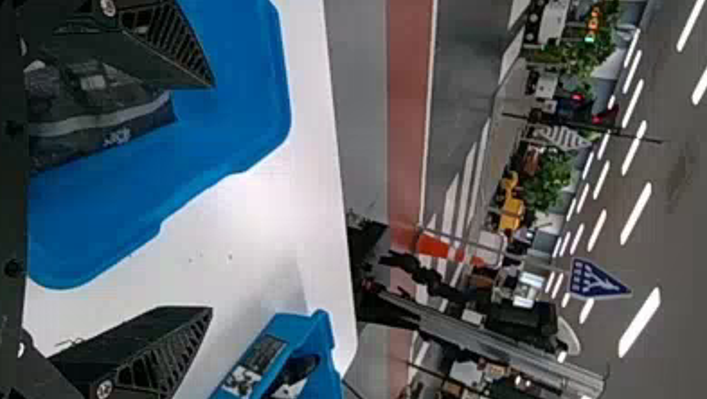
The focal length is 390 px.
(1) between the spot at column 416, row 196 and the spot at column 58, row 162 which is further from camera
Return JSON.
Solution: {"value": "spot at column 416, row 196"}
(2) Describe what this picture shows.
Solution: A sideways view from a gripper shows a white table with blue items on it, in a large indoor space with road-like floor markings, a sign, plants and rows of ceiling lights.
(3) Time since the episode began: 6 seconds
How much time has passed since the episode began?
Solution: 6 seconds
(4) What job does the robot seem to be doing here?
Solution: It seems to be handling a dark packaged item at a blue tray on a white table.
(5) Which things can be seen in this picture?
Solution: A blue tray with a dark packaged item in it, another blue object, a white table, black gripper fingers, a blue triangular sign, an orange cone, plants and ceiling lights.
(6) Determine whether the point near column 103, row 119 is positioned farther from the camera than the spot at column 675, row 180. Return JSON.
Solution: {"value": false}
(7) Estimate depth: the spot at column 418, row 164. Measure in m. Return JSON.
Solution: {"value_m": 3.76}
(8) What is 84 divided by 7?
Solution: 84 divided by 7 is 12.
